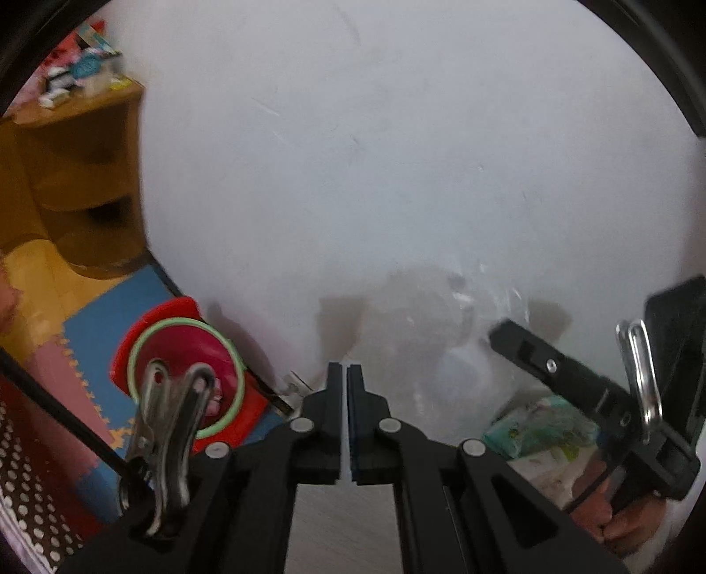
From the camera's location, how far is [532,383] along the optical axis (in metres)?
0.306

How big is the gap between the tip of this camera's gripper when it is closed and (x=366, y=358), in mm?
227

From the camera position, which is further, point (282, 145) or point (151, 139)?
point (151, 139)

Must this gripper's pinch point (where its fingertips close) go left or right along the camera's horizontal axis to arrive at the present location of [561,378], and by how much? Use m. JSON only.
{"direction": "right", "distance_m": 0.108}

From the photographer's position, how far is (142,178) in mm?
654

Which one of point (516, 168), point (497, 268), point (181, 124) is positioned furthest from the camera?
point (181, 124)

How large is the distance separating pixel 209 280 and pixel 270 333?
24.5 centimetres

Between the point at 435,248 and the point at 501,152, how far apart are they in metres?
0.137

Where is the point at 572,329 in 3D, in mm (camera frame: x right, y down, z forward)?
(280, 34, 241)

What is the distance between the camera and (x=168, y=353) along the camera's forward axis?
58.5 centimetres

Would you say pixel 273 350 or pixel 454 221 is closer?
pixel 454 221

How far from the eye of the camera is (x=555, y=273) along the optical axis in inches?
8.92

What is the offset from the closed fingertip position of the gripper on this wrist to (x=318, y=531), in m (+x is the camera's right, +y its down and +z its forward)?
(-0.025, 0.208, 0.077)

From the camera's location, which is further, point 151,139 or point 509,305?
point 151,139

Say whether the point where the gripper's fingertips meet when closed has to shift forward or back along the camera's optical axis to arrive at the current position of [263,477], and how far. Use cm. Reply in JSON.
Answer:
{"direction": "back", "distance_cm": 7.2}

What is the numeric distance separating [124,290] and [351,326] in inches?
42.36

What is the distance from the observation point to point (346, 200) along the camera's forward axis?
1.085 ft

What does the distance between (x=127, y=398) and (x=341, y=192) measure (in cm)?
103.5

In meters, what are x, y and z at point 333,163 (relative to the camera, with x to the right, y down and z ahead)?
(-0.012, -0.172, 0.308)

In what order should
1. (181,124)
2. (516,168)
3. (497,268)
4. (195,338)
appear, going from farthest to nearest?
1. (195,338)
2. (181,124)
3. (497,268)
4. (516,168)

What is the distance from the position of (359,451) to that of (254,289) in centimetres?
55.4

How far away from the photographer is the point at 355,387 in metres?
0.106

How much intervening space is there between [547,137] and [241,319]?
0.757 m

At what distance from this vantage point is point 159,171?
56.2cm

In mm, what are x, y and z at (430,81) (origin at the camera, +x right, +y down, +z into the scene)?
(86, -216, 190)

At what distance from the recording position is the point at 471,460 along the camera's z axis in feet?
0.205

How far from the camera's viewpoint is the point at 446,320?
1.131ft
